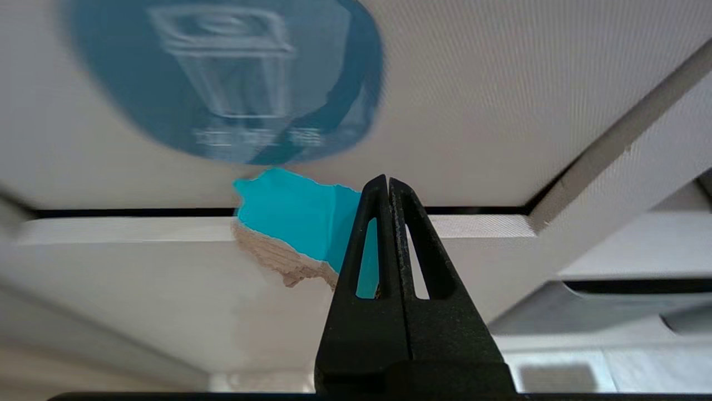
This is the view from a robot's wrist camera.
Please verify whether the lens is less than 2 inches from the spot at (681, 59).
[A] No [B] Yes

A

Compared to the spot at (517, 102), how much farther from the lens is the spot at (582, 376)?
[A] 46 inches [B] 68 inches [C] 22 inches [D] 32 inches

C

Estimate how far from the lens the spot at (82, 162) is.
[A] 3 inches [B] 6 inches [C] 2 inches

B

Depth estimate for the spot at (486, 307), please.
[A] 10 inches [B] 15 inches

B

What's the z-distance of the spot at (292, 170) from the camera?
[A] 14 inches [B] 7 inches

B

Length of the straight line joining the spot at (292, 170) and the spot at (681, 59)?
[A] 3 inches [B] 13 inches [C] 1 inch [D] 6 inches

D

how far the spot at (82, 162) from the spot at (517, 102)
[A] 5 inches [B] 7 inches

B

